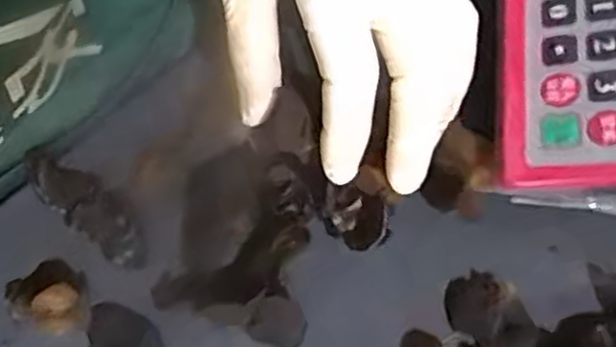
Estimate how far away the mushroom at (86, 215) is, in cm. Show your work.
Edge pixels: (25, 154), (146, 258)
True size ≈ 7.0 cm
Size in the image = √((146 − 25)² + (258 − 154)²) = 160 px
Focal length ≈ 730 px
Depth = focal length × true size ÷ size in the image = 730 × 7.0 ÷ 160 = 31.9 cm
